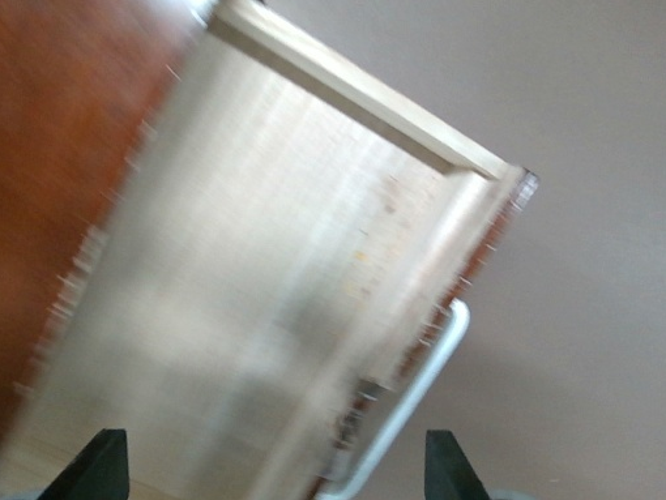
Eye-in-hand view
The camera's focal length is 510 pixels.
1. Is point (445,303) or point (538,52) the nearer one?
point (445,303)
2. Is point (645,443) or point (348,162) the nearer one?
point (348,162)
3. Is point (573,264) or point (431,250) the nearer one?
point (431,250)
